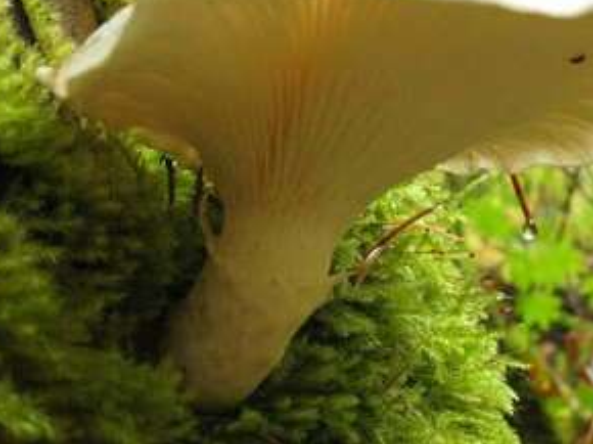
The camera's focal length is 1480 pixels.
Which is the far one, the mushroom stem at 248,303 or the thin twig at 387,242?
=> thin twig
i need the depth for the mushroom at 393,80
(in m) Leave out the unit.
=> 0.20
